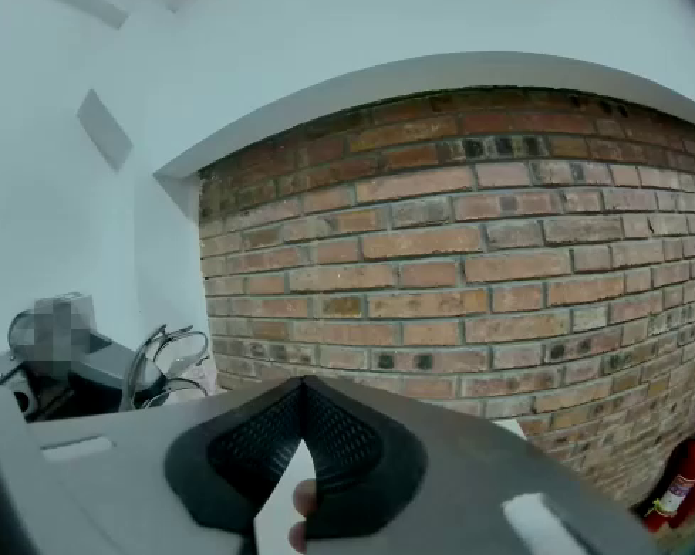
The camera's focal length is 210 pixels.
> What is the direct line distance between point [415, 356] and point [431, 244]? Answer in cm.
~22.6cm.
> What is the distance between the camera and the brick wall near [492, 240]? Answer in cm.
~38.7cm.
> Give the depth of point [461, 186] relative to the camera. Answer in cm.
~39.2cm.
